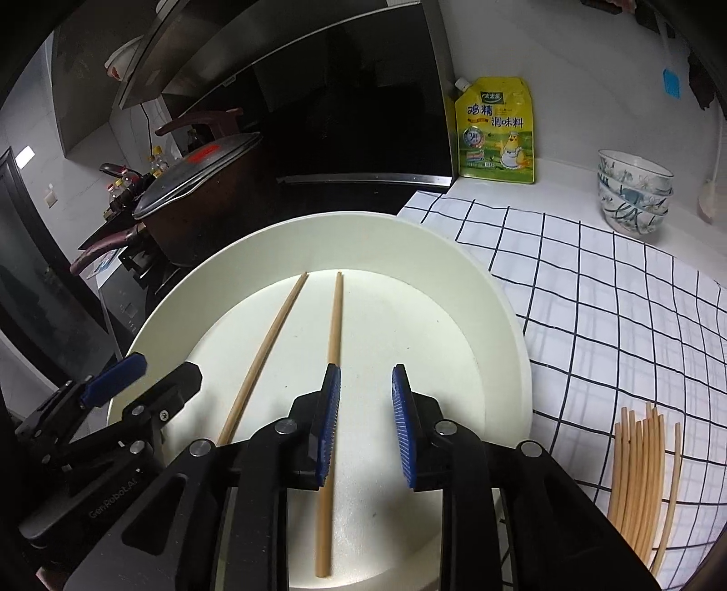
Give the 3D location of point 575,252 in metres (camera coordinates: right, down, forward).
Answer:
(0.227, -0.062, 0.235)

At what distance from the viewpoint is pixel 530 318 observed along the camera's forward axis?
0.209m

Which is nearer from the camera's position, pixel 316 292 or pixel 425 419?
pixel 425 419

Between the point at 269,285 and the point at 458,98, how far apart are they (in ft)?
1.292

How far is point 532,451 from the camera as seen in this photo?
6.4 centimetres

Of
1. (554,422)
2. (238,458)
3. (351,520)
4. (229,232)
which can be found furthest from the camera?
(229,232)

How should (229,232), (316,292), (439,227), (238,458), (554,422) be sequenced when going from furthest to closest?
(439,227) → (229,232) → (316,292) → (554,422) → (238,458)

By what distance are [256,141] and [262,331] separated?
0.212m

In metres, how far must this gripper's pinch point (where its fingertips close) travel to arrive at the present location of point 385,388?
0.052

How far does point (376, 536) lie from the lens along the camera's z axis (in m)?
0.116

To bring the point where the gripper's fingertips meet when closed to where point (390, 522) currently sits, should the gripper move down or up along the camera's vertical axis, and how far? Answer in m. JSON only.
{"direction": "down", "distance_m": 0.080}

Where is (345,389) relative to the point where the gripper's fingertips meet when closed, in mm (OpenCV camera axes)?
(-14, 17, 54)

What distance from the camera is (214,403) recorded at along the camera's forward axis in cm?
19.6

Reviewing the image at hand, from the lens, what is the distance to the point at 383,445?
0.153 metres

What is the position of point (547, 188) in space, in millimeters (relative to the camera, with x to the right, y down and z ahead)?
(286, -191, 341)

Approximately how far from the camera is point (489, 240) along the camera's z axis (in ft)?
0.913

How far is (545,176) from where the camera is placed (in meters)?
0.345

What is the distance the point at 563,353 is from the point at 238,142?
1.235ft

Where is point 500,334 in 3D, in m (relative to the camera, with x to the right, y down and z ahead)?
(0.070, 0.012, 0.133)

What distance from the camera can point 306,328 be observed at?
0.226 meters

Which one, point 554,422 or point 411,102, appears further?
point 411,102

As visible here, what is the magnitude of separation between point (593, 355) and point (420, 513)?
17.9cm

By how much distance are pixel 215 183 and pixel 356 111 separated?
280 mm

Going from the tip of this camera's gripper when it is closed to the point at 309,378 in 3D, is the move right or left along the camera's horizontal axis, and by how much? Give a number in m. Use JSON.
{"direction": "left", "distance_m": 0.042}

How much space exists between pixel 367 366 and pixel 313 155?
1.545ft

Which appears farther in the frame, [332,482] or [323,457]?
[332,482]

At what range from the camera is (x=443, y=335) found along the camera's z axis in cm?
19.2
